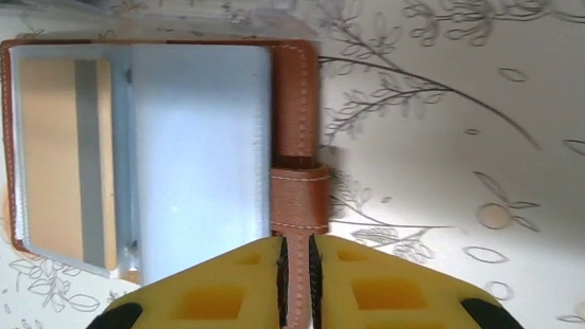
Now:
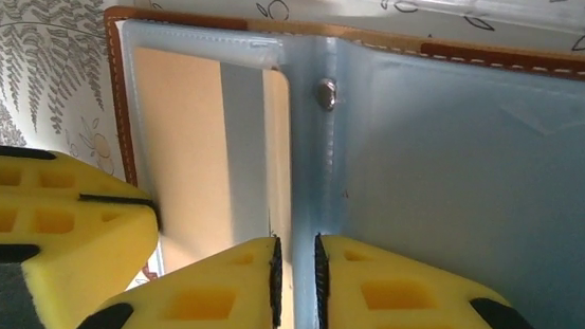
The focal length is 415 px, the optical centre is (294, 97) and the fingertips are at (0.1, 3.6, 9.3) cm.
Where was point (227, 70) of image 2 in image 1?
[78, 65]
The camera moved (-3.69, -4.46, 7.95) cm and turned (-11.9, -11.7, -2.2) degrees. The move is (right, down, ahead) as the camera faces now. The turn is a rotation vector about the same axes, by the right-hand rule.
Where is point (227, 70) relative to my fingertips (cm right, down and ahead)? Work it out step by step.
Same point in image 1: (78, 65)
Lens distortion: small
Without the rotation = (78, 65) rotated by (11.9, 11.7, 2.2) degrees = (174, -25)
Shift in y = -25 − 70 = -95 px
Pixels from centre = -25 − 97 = -122 px
Depth = (focal length × move down − pixels from centre × move ahead) ÷ shift = (415 × (-4.46) − (-122) × 7.95) ÷ (-95) = (-1850.9 − (-969.9)) ÷ (-95) = -881 ÷ (-95) = 9.3 cm
Right of the camera = (x − centre x) × depth ÷ focal length = (227 − 294) × 9.3 ÷ 415 = -1.5 cm
Down from the camera = (y − centre y) × depth ÷ focal length = (70 − 97) × 9.3 ÷ 415 = -0.6 cm
Offset = (right, down, depth) − fingertips = (-1.5, -0.6, 9.3) − (0.1, 3.6, 9.3) = (-1.6, -4.2, 0.0) cm
Between the fingers? no
